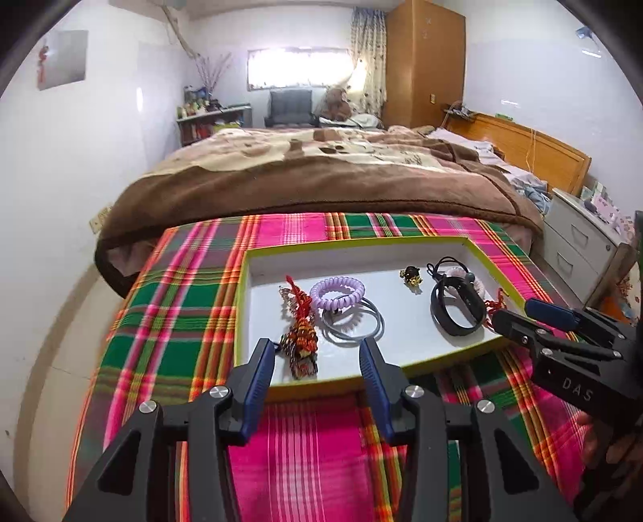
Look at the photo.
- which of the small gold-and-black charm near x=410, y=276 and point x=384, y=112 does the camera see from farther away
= point x=384, y=112
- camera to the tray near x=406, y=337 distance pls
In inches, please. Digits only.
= 8.1
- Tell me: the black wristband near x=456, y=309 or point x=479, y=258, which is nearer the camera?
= black wristband near x=456, y=309
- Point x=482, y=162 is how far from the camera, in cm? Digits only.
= 109.2
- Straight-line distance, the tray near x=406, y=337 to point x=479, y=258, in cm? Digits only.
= 15.9
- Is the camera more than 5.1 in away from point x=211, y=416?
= No
